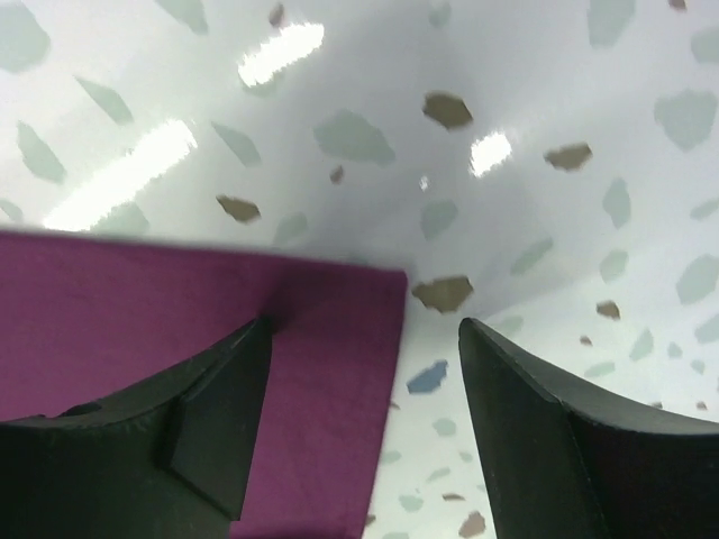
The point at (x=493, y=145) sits 12.7 centimeters from the camera.
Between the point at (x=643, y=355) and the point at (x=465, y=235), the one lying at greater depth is the point at (x=643, y=355).
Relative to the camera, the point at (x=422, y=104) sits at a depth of 12.1 centimeters.
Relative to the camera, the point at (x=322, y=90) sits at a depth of 11.8 centimeters.
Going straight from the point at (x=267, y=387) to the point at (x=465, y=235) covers 9.2 centimeters.
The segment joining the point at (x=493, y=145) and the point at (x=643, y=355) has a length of 10.6 centimeters.
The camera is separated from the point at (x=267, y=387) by 16.8 centimeters.
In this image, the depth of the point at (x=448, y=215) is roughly 13.8 centimeters.
